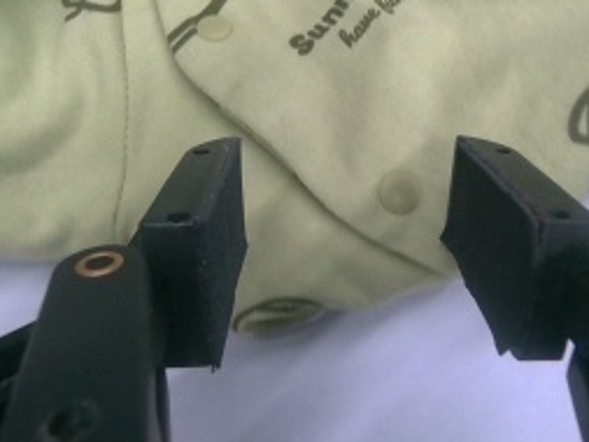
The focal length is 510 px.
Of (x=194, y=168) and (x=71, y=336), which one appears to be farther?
(x=194, y=168)

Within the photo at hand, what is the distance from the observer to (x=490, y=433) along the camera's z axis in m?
0.125

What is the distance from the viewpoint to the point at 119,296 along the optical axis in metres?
0.070

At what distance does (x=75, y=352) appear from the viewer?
61 millimetres

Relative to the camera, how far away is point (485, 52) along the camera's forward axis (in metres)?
0.117

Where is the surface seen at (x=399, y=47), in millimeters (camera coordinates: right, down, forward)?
(25, -42, 119)

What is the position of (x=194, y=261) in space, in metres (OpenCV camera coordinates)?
(-0.015, 0.006, 0.079)

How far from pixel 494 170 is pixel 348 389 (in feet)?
0.216

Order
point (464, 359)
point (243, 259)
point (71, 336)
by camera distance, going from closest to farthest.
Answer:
1. point (71, 336)
2. point (243, 259)
3. point (464, 359)

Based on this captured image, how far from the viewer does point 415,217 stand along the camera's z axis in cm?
11.5

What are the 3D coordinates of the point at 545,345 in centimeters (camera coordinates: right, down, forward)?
(4.1, 2.0, 8.0)

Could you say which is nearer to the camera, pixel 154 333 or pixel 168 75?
pixel 154 333

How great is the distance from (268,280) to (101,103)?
2.27 inches

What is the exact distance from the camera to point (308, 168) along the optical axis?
11.7 centimetres

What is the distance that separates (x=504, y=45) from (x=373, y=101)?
0.034m

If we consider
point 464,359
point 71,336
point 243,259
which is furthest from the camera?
point 464,359

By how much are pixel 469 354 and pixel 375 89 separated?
0.234 feet

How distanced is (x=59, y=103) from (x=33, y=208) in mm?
25

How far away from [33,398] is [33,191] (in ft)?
0.233

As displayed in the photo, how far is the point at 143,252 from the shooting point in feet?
0.259

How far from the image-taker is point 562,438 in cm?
12.5

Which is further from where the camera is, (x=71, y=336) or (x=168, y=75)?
(x=168, y=75)

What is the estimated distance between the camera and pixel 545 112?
0.115 meters
